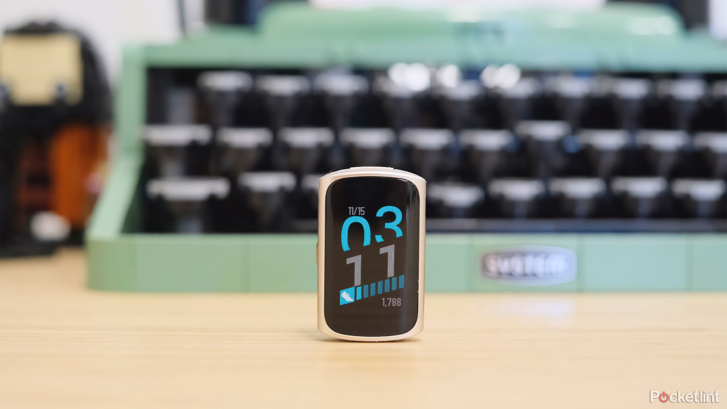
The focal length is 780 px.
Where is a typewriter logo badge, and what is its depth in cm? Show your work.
Position in the image: (529, 265)
Edge pixels: (480, 265), (576, 265)
Size in pixels = 576 - 480 = 96 px
Physical size: about 2.7 cm
Depth = focal length * physical size / size in pixels = 780 * 2.7 / 96 = 21.9 cm
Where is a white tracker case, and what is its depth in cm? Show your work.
Position in the image: (322, 245)
Edge pixels: (363, 340), (371, 167)
Size in pixels = sqrt((371 - 363)^2 + (340 - 167)^2) = 173 px
Physical size: about 3.6 cm
Depth = focal length * physical size / size in pixels = 780 * 3.6 / 173 = 16.2 cm
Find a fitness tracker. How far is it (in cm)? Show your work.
Position in the image: (371, 254)
Edge pixels: (370, 340), (371, 167)
Size in pixels = sqrt((371 - 370)^2 + (340 - 167)^2) = 173 px
Physical size: about 3.6 cm
Depth = focal length * physical size / size in pixels = 780 * 3.6 / 173 = 16.2 cm
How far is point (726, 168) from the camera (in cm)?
24.9
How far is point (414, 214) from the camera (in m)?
0.164
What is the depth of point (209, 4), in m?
0.296
